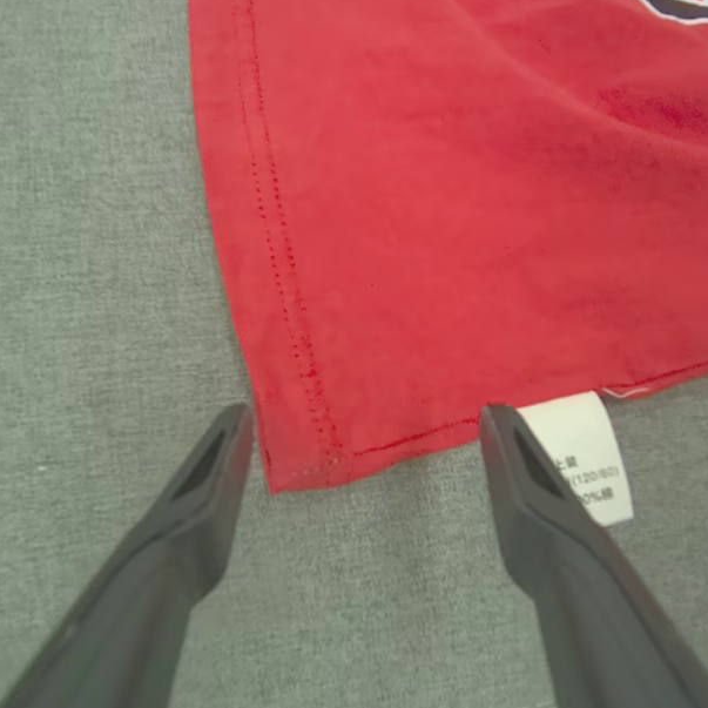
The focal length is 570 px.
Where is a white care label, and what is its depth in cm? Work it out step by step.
Location: (585, 453)
Opposite edges: (555, 399), (633, 516)
Span in pixels = sqrt((633 - 555)^2 + (516 - 399)^2) = 141 px
Physical span ≈ 3.0 cm
Depth = focal length * physical span / span in pixels = 570 * 3.0 / 141 = 12.1 cm
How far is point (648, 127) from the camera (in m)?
0.162
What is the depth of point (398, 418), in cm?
13.2
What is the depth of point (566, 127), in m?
0.157
